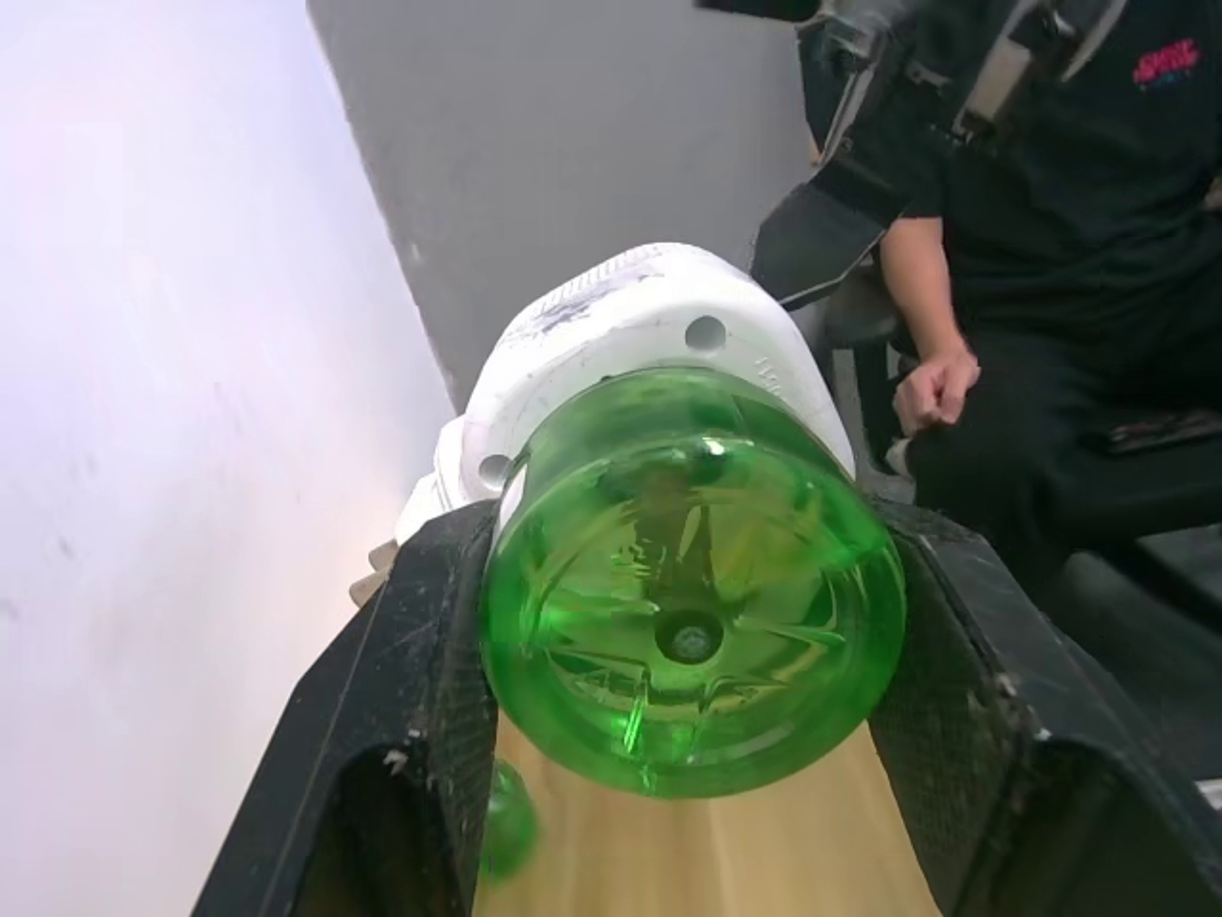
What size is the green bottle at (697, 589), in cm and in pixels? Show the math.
Physical span ≈ 4.7 cm
Endpoints: (656, 796), (739, 380)
Apparent span = sqrt((739 - 656)^2 + (796 - 380)^2) = 424 px
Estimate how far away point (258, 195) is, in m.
0.487
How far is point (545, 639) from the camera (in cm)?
7.7
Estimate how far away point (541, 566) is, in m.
0.074
